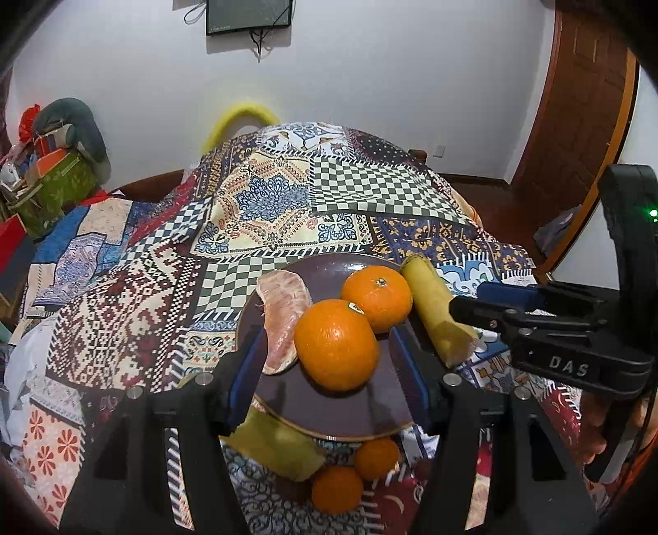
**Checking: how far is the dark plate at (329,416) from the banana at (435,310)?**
approximately 12.0 cm

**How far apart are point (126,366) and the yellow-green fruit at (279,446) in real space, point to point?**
approximately 15.4 cm

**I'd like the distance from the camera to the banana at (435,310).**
approximately 19.5 cm

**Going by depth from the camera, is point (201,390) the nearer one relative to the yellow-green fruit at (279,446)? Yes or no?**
yes

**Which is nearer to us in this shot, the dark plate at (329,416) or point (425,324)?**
the dark plate at (329,416)

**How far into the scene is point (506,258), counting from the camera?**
approximately 32.3 cm

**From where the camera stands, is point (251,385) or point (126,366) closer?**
point (251,385)

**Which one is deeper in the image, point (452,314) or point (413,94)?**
point (413,94)

